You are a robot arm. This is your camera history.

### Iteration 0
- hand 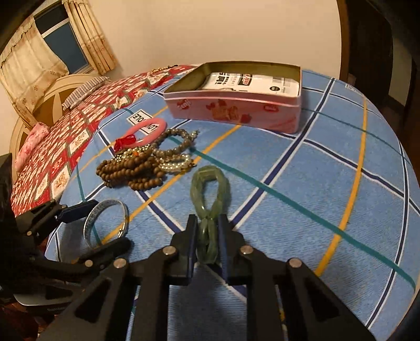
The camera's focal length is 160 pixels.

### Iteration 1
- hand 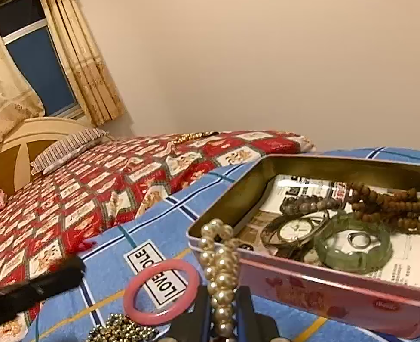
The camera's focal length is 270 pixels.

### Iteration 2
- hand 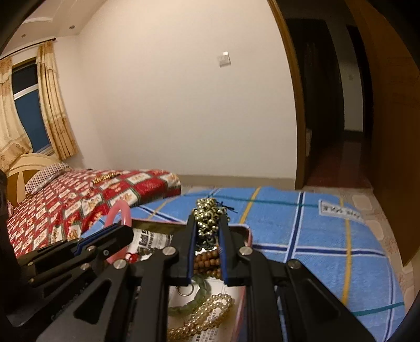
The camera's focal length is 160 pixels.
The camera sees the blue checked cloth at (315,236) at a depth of 0.158 metres.
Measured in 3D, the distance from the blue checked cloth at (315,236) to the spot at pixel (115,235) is 0.221 metres.
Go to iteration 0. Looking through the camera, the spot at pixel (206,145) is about 0.185 metres away.
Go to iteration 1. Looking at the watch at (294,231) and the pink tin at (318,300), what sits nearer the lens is the pink tin.
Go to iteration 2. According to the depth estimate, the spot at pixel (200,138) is 1.303 metres from the camera.
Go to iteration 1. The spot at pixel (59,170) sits 1.492 metres from the camera.
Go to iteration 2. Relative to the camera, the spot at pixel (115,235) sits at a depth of 0.119 metres.
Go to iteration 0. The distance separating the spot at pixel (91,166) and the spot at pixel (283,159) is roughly 0.279 metres.
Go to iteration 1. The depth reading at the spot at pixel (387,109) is 1.026 metres.
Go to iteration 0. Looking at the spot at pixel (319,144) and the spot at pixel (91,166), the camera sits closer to the spot at pixel (319,144).
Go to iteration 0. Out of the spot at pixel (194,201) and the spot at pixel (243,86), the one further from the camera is the spot at pixel (243,86).
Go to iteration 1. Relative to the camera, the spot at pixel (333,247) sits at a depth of 0.200 metres.
